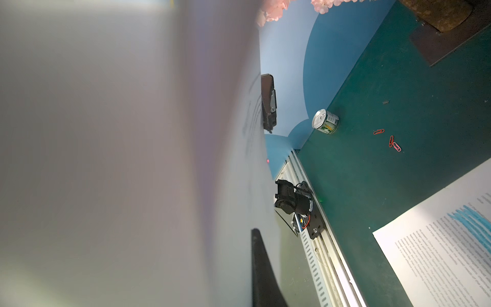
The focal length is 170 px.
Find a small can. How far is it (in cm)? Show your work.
Pixel: (326, 120)
Endpoints: (314, 116), (337, 127)
Size in the image = sqrt((337 - 314)^2 + (127 - 116)^2) = 25 px
Real size ≈ 9.3 cm
Distance from the camera = focal length * real size / size in the image = 170 * 9.3 / 25 = 63.2 cm
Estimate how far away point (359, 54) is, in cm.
65.8
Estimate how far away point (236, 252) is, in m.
0.073
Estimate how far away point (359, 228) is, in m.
0.432
